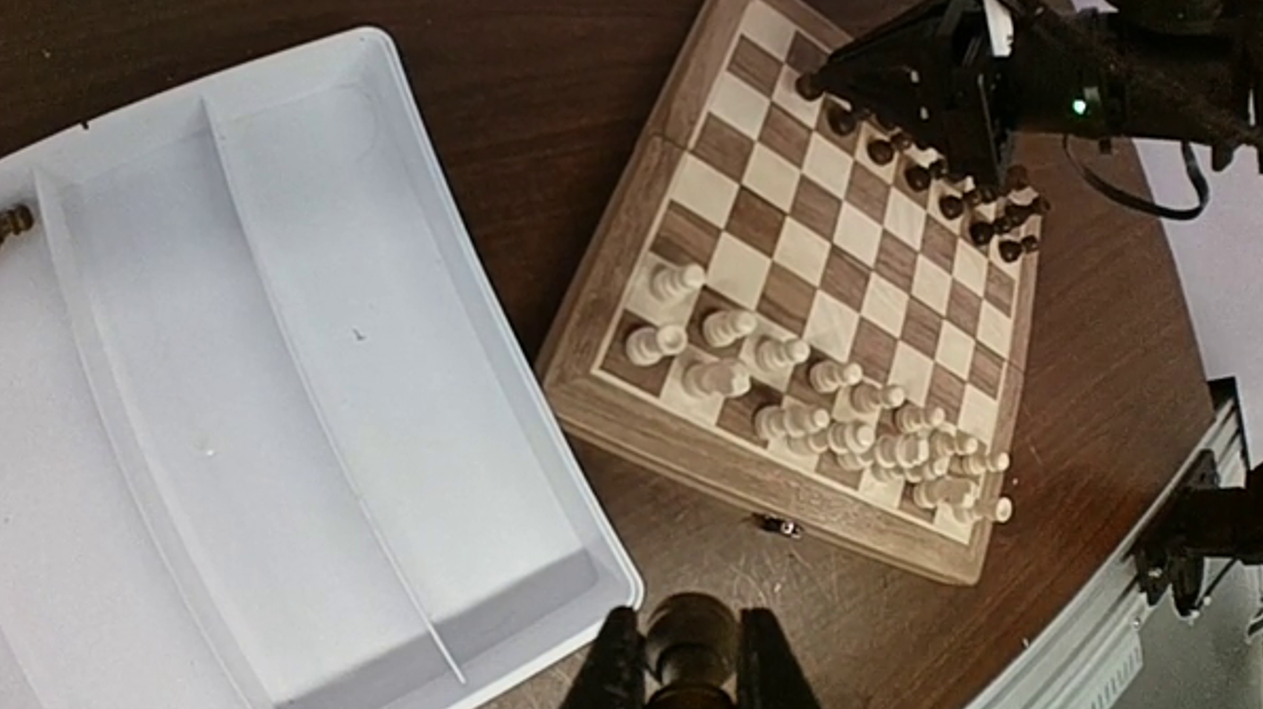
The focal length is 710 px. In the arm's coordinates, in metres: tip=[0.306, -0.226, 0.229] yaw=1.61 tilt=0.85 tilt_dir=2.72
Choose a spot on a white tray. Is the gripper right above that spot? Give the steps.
White tray: pixel (295, 519)
Spot straight below the gripper: (680, 635)
Gap right in the image ≈ -0.070 m
Gap up in the image ≈ 0.001 m
Image right, in the arm's axes = (cos(yaw), sin(yaw)) = (cos(1.61), sin(1.61)) = (-0.039, 0.999)
Image up, in the arm's axes = (-sin(yaw), cos(yaw)) = (-0.999, -0.039)
Move = gap right × image right + gap up × image up = -0.070 × (-0.039, 0.999) + 0.001 × (-0.999, -0.039) = (0.002, -0.070) m
Goal = tip + move = (0.306, -0.226) + (0.002, -0.070) = (0.308, -0.296) m
Distance to move = √(0.002² + (-0.070)²) = 0.070 m
Lined up (within 0.02 m)? 0.070 ≥ 0.02, so no
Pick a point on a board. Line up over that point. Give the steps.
Board: pixel (813, 238)
Spot straight below the gripper: (680, 635)
Gap right in the image ≈ 0.168 m
Gap up in the image ≈ 0.154 m
Image right, in the arm's axes = (cos(yaw), sin(yaw)) = (cos(1.61), sin(1.61)) = (-0.039, 0.999)
Image up, in the arm's axes = (-sin(yaw), cos(yaw)) = (-0.999, -0.039)
Move = gap right × image right + gap up × image up = 0.168 × (-0.039, 0.999) + 0.154 × (-0.999, -0.039) = (-0.160, 0.162) m
Goal = tip + move = (0.306, -0.226) + (-0.160, 0.162) = (0.146, -0.064) m
Distance to move = √((-0.160)² + 0.162²) = 0.228 m
Lined up to begin with (within 0.02 m)? 0.228 ≥ 0.02, so no
